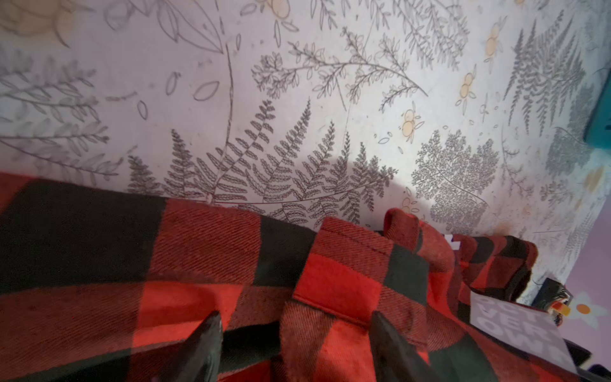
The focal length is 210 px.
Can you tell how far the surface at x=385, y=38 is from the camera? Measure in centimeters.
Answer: About 12.2 cm
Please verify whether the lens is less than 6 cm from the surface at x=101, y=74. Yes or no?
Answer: No
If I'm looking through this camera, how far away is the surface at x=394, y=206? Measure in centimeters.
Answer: About 16.2 cm
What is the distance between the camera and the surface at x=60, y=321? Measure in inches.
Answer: About 2.9 in
